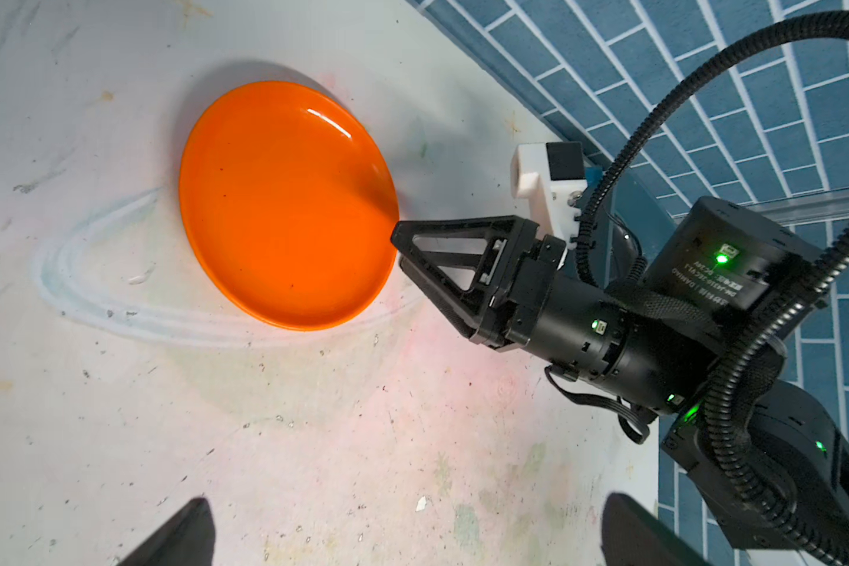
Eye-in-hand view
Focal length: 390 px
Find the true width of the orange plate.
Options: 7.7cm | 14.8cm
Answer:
14.8cm
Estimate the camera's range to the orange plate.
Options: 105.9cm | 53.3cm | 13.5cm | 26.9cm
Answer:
26.9cm
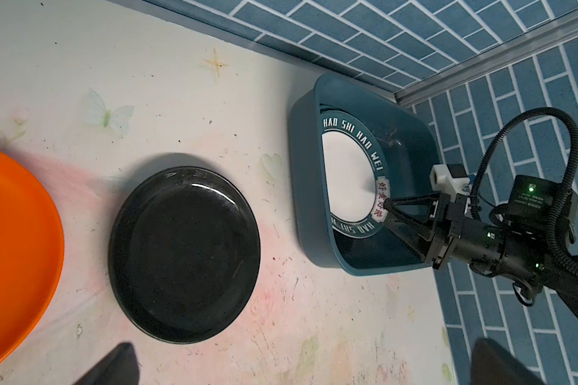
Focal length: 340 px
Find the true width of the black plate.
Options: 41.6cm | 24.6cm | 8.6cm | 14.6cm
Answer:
14.6cm
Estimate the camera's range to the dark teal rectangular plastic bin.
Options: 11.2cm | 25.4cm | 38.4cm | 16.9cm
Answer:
38.4cm
